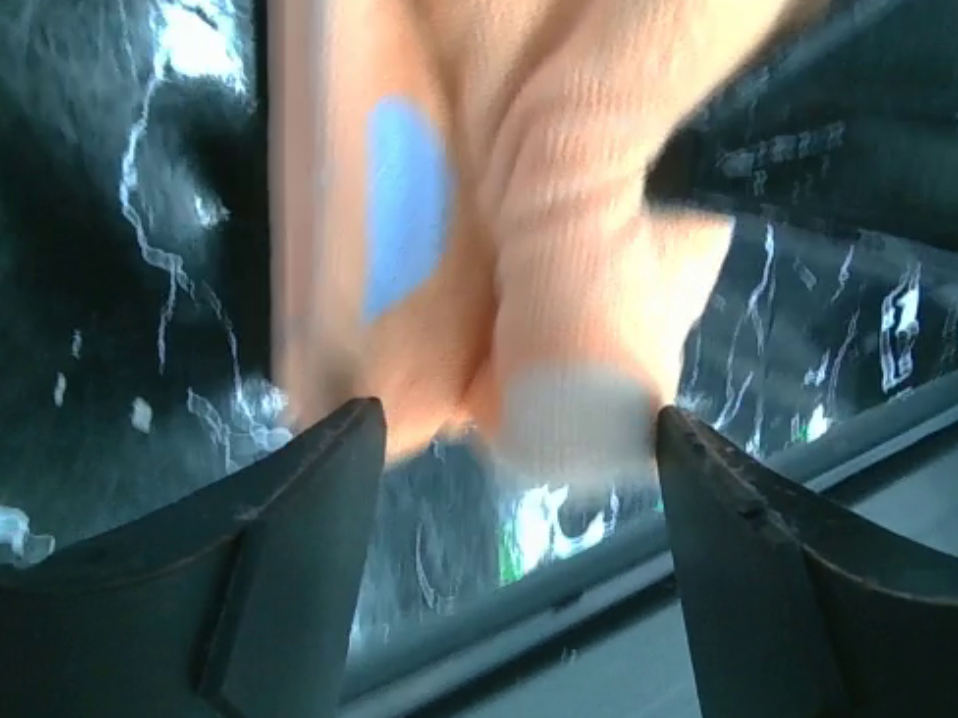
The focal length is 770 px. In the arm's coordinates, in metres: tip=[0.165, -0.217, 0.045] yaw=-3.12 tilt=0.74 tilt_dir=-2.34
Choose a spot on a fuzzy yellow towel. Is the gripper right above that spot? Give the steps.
Fuzzy yellow towel: at (505, 20)
Going straight down, the gripper lands at: (517, 422)
Offset right in the picture ≈ 0.002 m
Offset up in the picture ≈ 0.073 m
Picture right, in the arm's axes = (cos(yaw), sin(yaw)) = (cos(-3.12), sin(-3.12)) = (-1.000, -0.022)
Picture up, in the arm's axes = (-sin(yaw), cos(yaw)) = (0.022, -1.000)
Move = offset right * picture right + offset up * picture up = 0.002 * (-1.000, -0.022) + 0.073 * (0.022, -1.000) = (0.000, -0.073) m
Goal = tip + move = (0.165, -0.217) + (0.000, -0.073) = (0.165, -0.290) m
Length of the move = sqrt(0.000^2 + (-0.073)^2) = 0.073 m
Lined up (within 0.02 m)? 0.073 >= 0.02, so no
